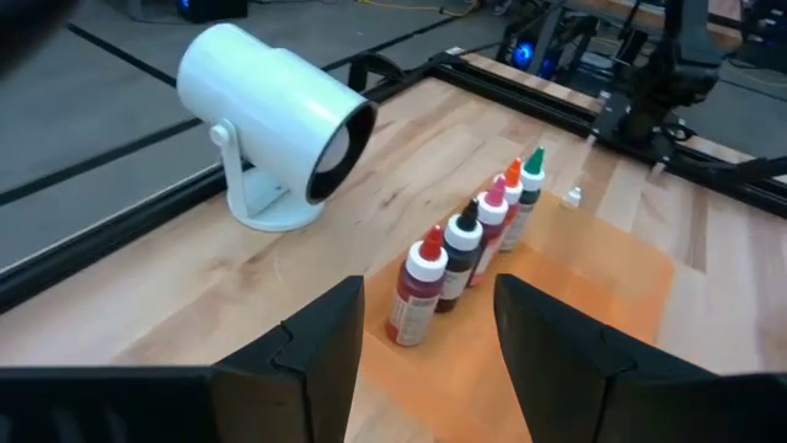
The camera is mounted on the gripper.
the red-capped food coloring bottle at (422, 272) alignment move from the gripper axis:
right 7 millimeters, then down 69 millimeters
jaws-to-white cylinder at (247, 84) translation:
left 133 millimeters, then up 53 millimeters, then forward 249 millimeters
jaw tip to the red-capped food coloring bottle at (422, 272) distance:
166 millimeters
